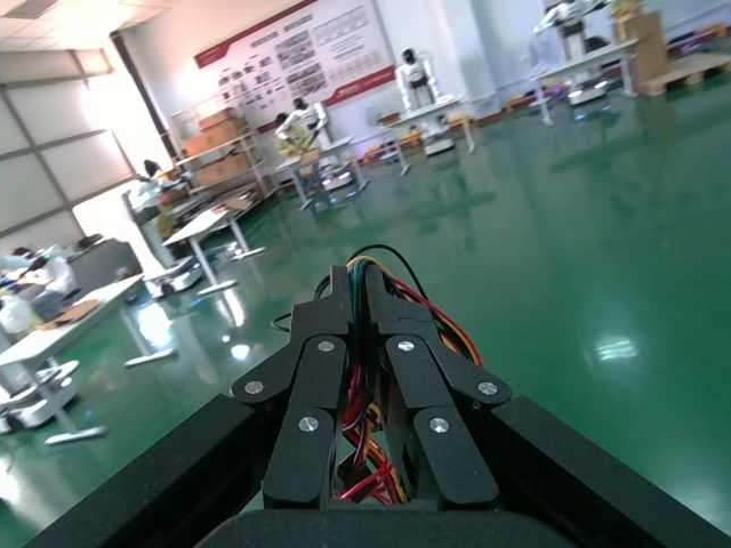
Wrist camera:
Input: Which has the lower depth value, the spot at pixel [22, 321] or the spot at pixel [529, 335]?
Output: spot at pixel [529, 335]
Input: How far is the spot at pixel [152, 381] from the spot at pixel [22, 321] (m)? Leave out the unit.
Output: 1.13
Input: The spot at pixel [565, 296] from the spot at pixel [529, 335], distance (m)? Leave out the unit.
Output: 0.35
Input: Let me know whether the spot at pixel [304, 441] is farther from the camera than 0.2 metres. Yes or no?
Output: No.
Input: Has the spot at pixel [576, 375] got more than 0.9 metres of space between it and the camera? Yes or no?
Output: Yes.
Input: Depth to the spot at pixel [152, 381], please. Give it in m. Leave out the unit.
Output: 3.59
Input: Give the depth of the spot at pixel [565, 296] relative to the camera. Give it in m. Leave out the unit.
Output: 2.76
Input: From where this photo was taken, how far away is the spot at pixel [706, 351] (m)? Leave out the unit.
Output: 2.08
